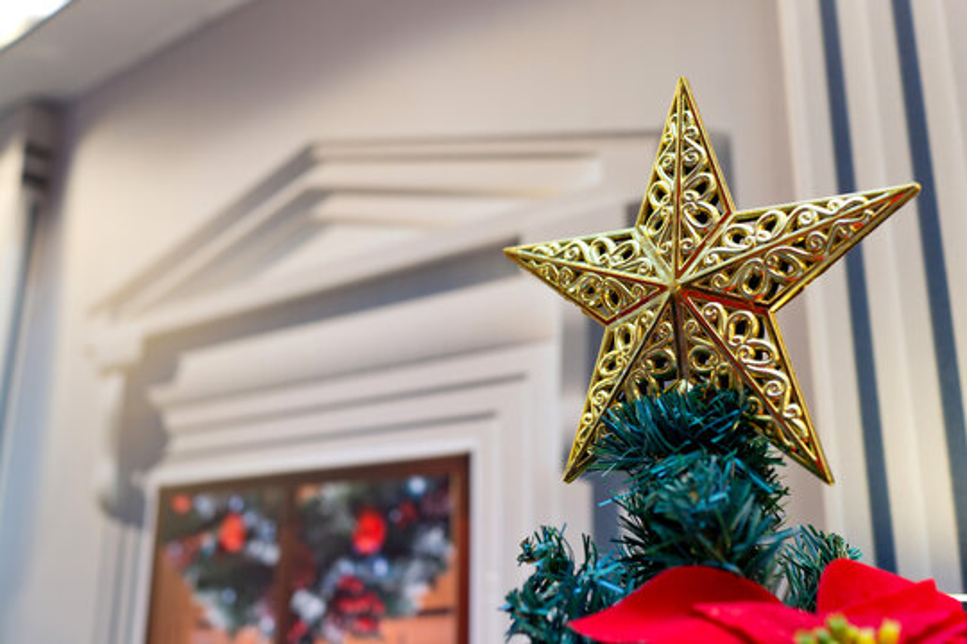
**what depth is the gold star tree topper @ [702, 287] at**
61.4 centimetres.

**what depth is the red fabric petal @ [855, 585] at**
55.1 centimetres.

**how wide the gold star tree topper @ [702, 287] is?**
20.5 centimetres.

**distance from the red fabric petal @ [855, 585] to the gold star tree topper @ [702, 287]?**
14.7 centimetres.

